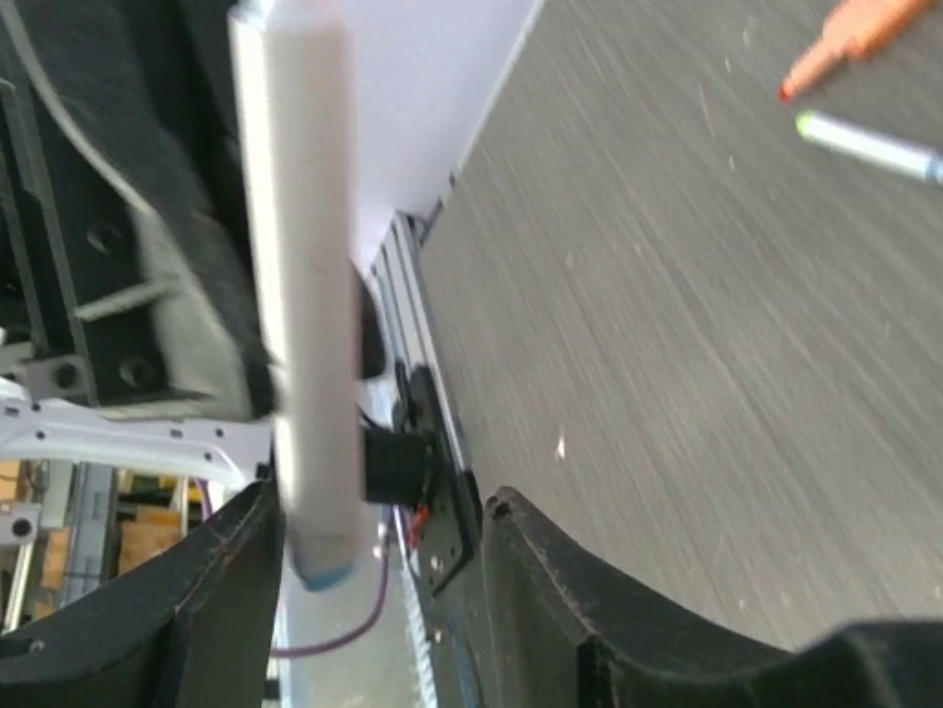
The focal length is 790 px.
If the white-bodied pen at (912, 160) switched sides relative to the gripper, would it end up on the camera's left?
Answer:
Yes.
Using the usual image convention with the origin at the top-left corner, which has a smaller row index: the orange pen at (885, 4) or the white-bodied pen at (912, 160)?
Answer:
The orange pen.
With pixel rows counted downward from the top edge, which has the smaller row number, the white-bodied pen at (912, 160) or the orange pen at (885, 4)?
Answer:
The orange pen.
